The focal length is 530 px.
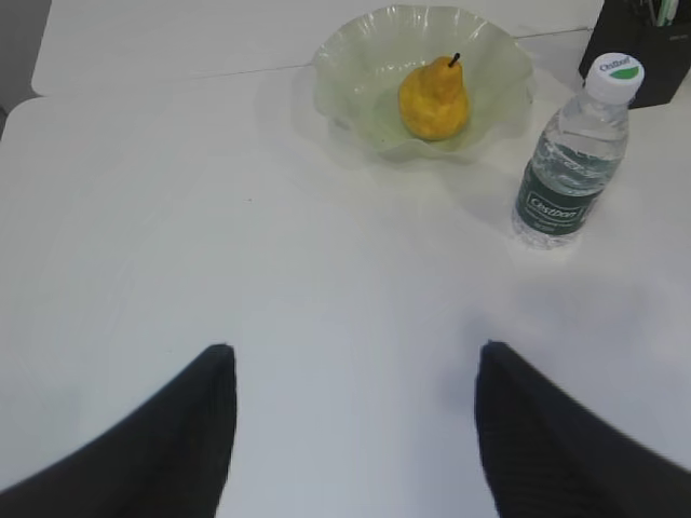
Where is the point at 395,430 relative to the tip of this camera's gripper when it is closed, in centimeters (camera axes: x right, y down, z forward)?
(3.4, 10.6, 27.0)

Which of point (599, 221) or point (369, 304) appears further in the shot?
point (599, 221)

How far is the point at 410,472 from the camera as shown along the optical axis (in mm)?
374

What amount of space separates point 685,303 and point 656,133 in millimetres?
192

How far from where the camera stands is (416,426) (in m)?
0.39

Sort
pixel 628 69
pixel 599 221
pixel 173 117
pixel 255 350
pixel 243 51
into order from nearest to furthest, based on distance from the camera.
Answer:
pixel 628 69 → pixel 255 350 → pixel 599 221 → pixel 173 117 → pixel 243 51

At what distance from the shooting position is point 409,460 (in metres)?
0.38

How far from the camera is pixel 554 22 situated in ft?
2.11

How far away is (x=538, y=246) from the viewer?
18.30 inches

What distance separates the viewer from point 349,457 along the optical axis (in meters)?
0.38

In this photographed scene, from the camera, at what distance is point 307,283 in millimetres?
459

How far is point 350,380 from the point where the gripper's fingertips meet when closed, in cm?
30.1

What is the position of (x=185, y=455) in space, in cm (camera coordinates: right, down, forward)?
(-2.6, 3.5, 8.8)

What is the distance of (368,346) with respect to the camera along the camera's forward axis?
0.42 m

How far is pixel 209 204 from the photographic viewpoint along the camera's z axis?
1.680 ft

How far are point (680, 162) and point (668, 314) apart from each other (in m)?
0.17

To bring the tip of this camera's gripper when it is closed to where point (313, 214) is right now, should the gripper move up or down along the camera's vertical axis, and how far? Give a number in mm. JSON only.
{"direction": "up", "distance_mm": 57}

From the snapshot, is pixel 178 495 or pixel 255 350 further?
pixel 255 350

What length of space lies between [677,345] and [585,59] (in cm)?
32.4

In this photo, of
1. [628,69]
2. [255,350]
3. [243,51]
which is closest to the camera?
[628,69]

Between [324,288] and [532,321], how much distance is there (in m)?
0.17

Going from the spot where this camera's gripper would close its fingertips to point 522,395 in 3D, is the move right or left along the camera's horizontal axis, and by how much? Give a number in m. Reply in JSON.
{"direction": "right", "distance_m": 0.029}

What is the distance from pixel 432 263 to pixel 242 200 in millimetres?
192

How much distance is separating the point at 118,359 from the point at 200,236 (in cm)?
12.7

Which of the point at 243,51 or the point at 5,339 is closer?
the point at 5,339

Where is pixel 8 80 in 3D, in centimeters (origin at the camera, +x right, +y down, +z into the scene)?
(-78.9, -37.7, 125.3)

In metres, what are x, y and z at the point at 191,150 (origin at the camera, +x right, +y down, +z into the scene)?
(-0.159, -0.094, 0.552)
